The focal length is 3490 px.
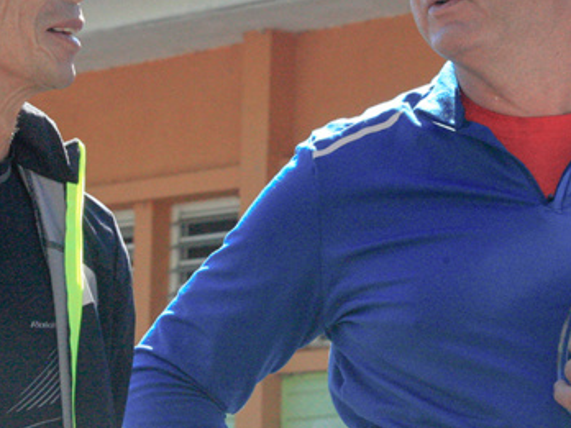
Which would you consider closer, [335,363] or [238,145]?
[335,363]

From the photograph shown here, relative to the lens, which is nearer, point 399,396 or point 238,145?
point 399,396

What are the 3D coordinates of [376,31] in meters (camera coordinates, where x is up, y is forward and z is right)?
(1.04, 20.03, 0.52)

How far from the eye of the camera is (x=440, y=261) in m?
5.81

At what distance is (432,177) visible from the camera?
6.05m

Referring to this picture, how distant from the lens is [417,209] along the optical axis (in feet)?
19.6

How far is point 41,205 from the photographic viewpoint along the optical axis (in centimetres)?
581

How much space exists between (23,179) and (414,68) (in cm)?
1376

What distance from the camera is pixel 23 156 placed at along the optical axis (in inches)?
235

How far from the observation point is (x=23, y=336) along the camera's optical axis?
5509 mm

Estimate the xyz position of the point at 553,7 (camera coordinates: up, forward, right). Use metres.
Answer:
(0.38, 6.42, 0.49)

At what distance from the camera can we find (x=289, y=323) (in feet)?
20.3

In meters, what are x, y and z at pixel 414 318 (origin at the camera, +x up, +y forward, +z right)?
(-0.17, 5.76, 0.21)

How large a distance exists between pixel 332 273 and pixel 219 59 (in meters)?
15.5

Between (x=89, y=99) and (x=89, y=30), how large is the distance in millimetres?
2378

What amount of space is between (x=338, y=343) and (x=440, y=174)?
0.34 meters

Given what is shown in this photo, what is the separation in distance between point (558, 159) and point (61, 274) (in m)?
0.97

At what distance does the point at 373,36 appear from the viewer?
20047mm

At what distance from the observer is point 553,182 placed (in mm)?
6018

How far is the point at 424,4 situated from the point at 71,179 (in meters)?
0.77
